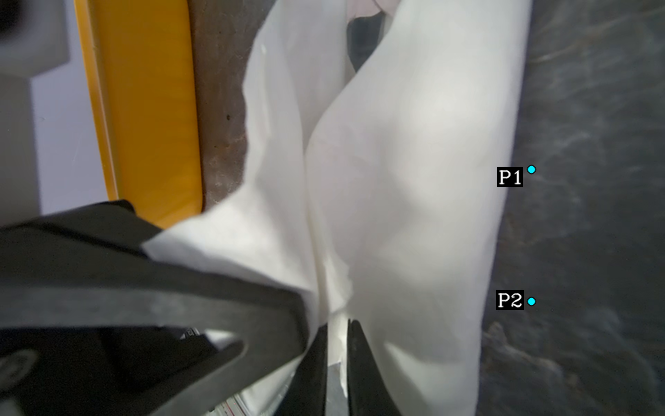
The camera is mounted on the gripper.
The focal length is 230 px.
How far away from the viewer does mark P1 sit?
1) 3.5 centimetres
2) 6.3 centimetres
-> 2
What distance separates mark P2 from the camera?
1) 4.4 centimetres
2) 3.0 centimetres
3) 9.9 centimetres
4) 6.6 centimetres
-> 4
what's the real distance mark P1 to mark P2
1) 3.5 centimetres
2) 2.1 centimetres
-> 1
